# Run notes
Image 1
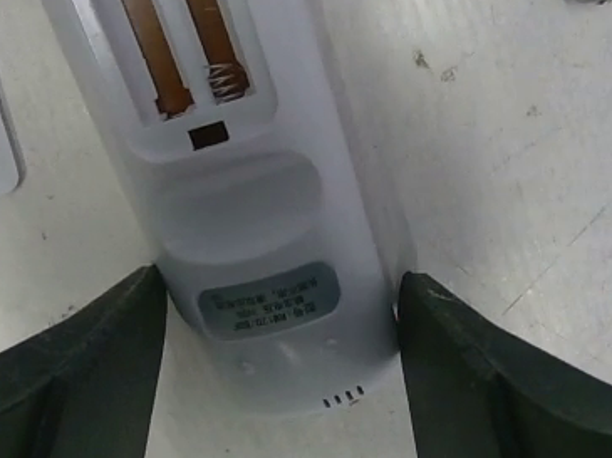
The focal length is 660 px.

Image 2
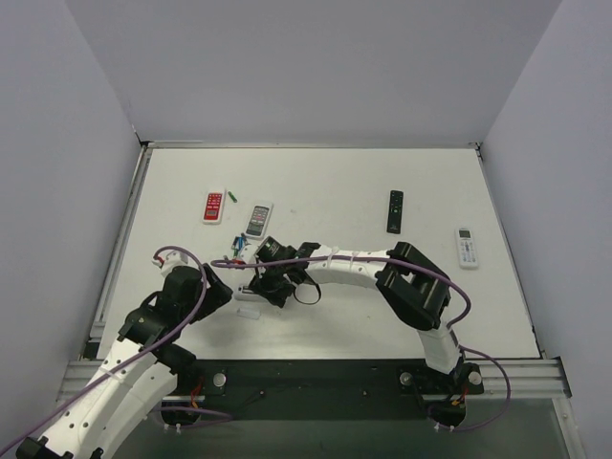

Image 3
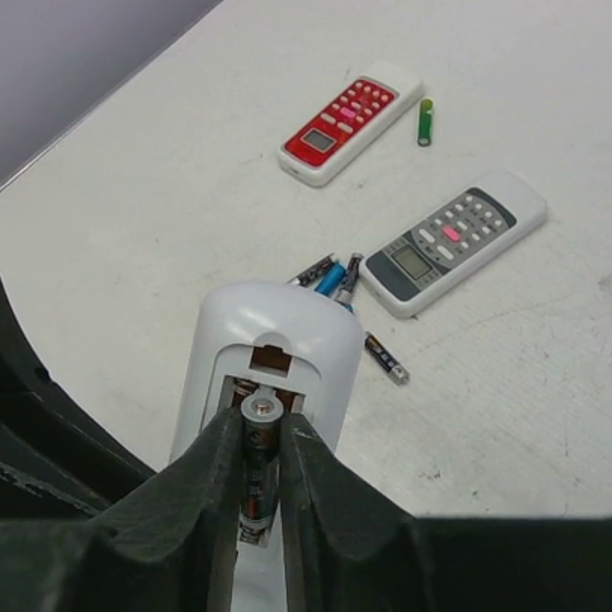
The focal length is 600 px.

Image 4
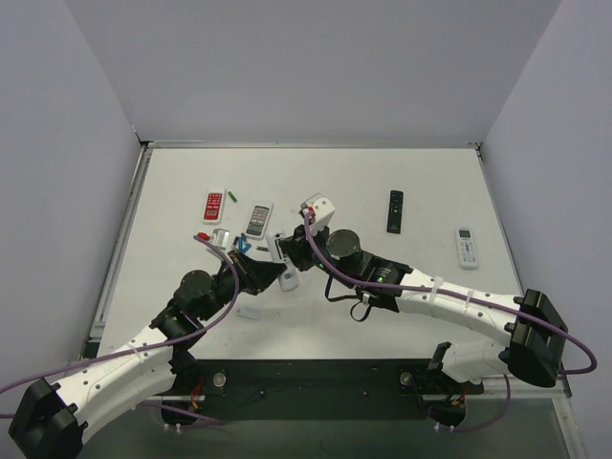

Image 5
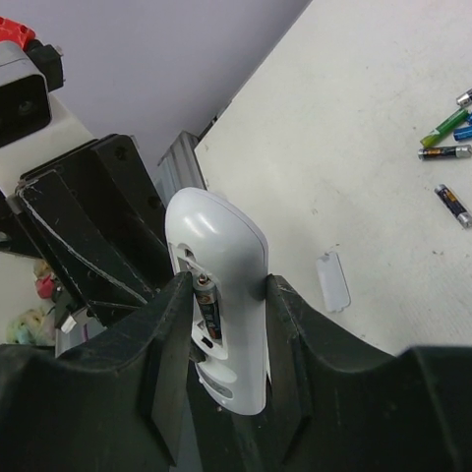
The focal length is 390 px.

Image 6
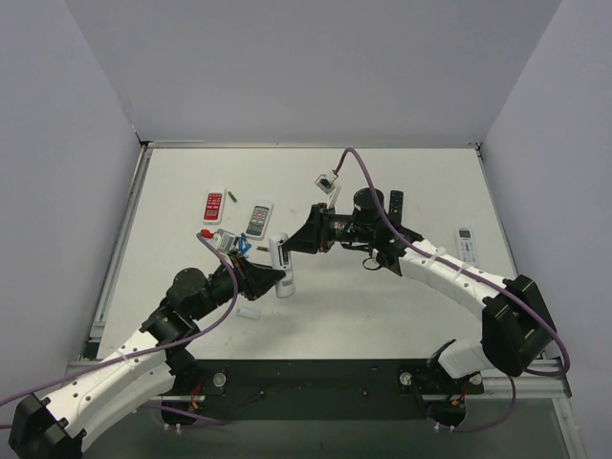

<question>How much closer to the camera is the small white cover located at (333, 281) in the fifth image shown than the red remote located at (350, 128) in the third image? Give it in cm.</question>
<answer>8.7 cm.</answer>
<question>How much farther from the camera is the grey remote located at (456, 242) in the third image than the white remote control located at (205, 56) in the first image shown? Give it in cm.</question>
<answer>28.9 cm.</answer>
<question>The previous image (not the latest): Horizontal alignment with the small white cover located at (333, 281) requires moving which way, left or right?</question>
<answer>Right.</answer>
